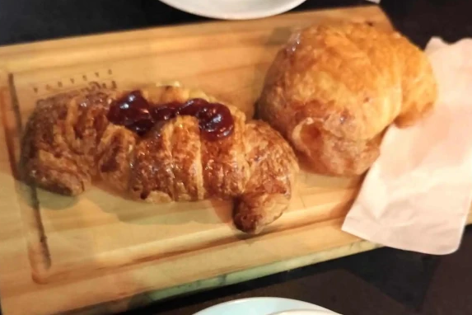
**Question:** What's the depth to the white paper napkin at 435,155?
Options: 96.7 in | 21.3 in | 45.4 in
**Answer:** 21.3 in

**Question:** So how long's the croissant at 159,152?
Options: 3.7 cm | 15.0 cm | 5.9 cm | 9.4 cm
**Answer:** 15.0 cm

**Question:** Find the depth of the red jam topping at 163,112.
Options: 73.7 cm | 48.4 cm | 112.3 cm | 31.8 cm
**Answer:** 48.4 cm

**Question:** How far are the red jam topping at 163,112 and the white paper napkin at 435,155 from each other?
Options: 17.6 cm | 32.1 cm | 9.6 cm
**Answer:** 17.6 cm

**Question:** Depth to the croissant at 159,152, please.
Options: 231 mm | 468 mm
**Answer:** 468 mm

